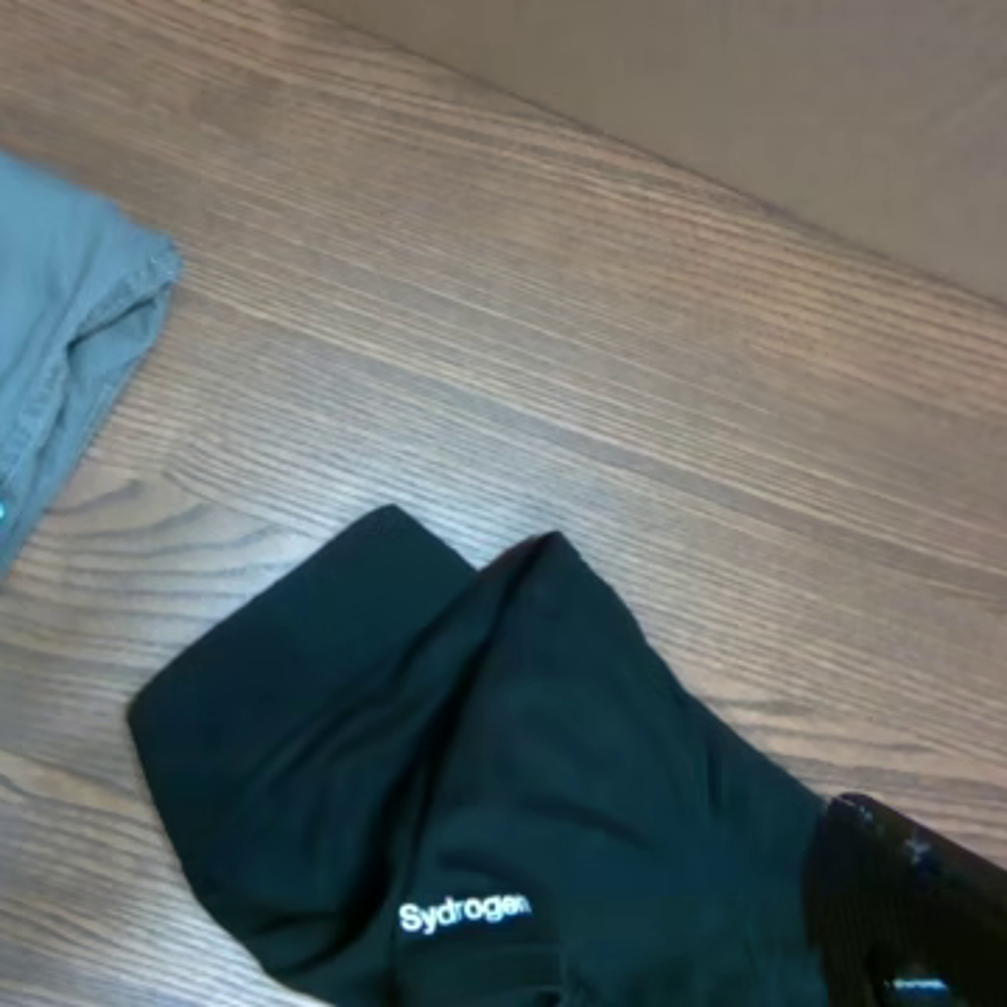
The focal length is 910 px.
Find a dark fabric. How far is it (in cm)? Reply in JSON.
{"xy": [426, 739], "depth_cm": 38.7}
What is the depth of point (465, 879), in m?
0.35
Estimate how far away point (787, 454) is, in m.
0.47
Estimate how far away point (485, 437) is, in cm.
43.1
